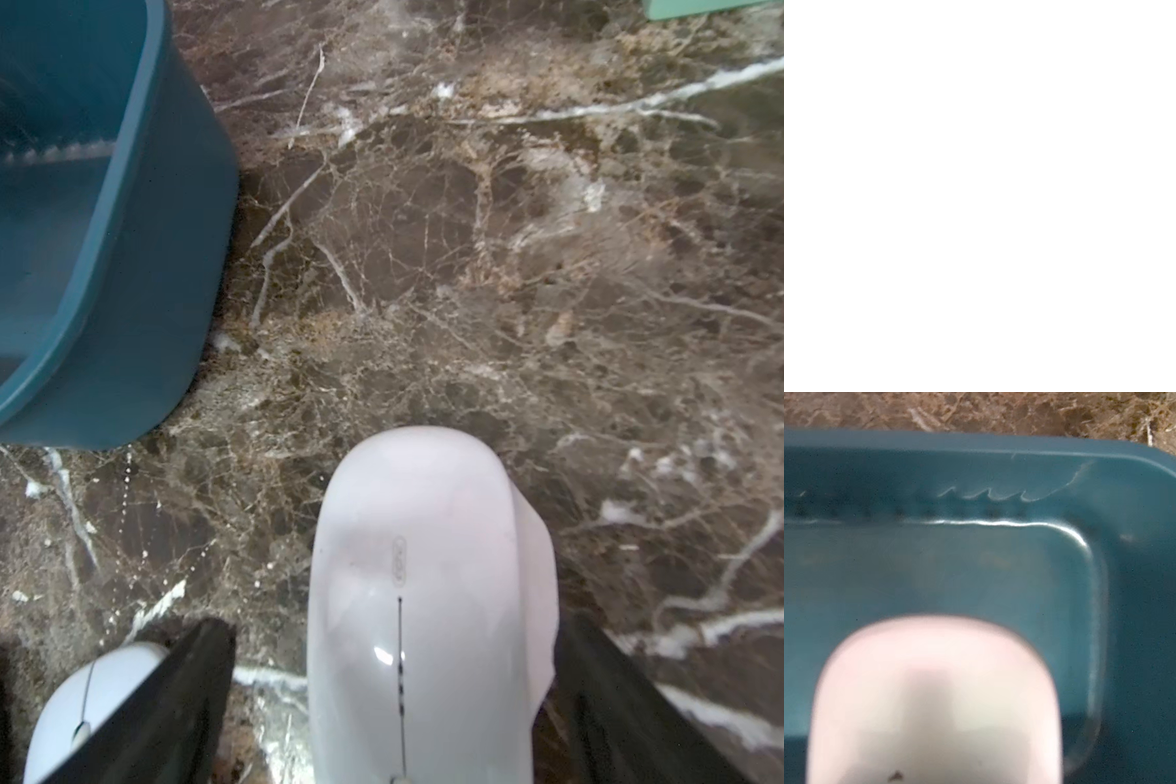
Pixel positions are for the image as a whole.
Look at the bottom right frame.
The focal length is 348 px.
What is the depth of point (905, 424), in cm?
16.7
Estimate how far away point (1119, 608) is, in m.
0.174
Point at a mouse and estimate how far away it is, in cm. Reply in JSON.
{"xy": [932, 725], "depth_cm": 7.0}
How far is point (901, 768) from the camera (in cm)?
6.9
